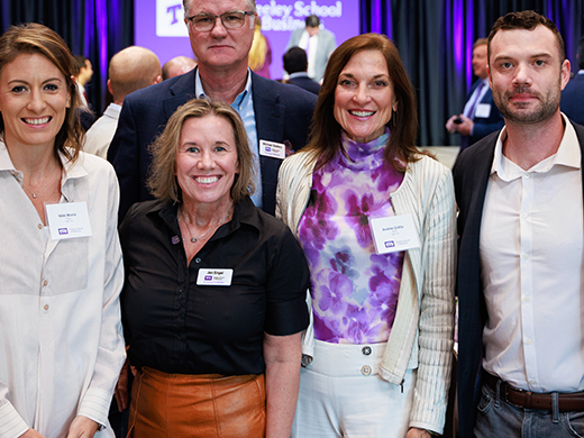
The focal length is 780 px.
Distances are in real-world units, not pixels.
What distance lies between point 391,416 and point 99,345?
84cm

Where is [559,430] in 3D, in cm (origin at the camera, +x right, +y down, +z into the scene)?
(72, 57, 211)

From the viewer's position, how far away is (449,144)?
11269mm

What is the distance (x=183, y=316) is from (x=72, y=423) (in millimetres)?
401

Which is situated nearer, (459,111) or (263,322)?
(263,322)

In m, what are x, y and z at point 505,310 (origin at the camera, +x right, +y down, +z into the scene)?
(0.59, 0.25, 2.18)

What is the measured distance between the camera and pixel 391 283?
88.7 inches

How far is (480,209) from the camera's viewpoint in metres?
2.23

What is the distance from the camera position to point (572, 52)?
36.8 ft

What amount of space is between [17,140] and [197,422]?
35.2 inches

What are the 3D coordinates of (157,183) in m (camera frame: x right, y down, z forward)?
(-0.39, -0.10, 2.24)

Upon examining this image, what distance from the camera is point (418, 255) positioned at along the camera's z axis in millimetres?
2226

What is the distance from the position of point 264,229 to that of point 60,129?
24.9 inches

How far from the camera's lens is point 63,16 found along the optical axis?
10077 millimetres

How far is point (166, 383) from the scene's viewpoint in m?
2.12

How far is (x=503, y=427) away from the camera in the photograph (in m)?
2.19

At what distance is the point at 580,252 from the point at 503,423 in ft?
1.71

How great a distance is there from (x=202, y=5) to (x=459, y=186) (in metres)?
1.02

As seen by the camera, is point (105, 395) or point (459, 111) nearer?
point (105, 395)

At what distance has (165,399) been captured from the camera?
211 cm

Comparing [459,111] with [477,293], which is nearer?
[477,293]
